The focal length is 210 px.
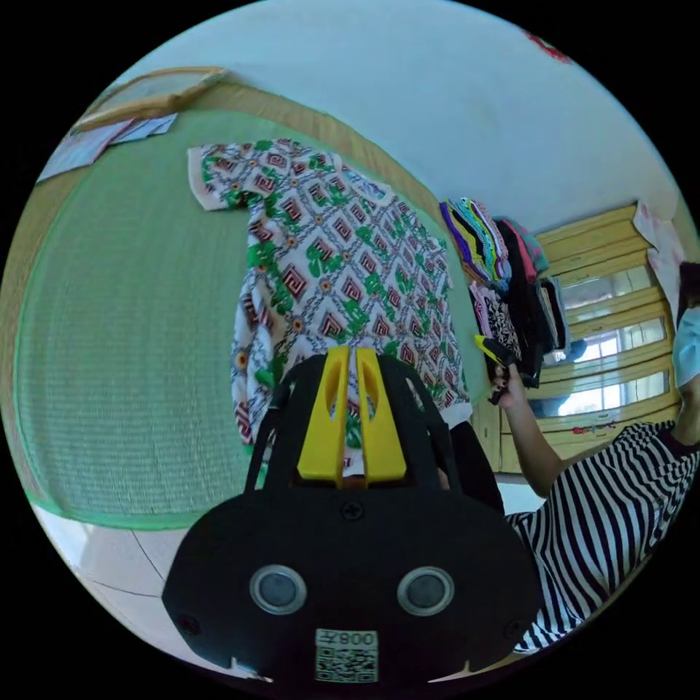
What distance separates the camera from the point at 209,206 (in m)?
0.223

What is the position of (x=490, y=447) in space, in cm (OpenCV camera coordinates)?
(140.1, 91.9, 171.8)

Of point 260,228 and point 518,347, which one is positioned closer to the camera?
point 260,228

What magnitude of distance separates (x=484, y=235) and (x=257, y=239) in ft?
3.671

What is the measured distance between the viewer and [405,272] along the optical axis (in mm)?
550

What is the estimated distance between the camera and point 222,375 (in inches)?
8.71

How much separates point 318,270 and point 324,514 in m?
0.368

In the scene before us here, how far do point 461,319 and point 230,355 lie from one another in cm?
81.5

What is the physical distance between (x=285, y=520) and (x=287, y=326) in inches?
11.01

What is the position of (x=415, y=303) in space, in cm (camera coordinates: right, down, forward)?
(17.3, -15.2, 54.8)

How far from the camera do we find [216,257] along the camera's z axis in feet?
0.780

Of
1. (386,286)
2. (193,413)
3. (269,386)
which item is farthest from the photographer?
(386,286)

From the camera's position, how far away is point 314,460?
0.214 ft

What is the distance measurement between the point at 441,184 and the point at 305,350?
131.6 centimetres

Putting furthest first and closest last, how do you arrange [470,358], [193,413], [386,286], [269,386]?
1. [470,358]
2. [386,286]
3. [269,386]
4. [193,413]

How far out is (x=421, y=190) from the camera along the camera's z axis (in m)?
0.855

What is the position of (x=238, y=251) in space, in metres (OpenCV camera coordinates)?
(-0.178, -0.163, 0.259)

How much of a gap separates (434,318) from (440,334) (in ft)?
0.173

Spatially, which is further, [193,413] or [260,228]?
[260,228]

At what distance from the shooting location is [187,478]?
164mm

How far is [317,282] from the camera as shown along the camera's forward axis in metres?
0.345

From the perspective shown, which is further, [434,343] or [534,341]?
[534,341]

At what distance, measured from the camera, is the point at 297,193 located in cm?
33.9
